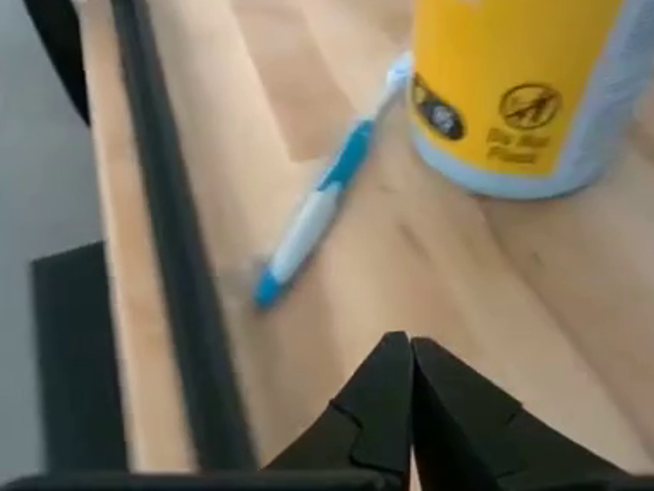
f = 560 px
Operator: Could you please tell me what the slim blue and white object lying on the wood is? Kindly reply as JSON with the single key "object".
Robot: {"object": "toothbrush"}
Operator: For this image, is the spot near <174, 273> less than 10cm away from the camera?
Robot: no
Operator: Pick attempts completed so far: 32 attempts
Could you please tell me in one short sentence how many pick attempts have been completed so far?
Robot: So far, 32 pick attempts have been completed.
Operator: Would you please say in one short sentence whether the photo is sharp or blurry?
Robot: The photo is somewhat blurry.
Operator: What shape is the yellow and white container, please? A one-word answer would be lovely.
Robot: Cylindrical
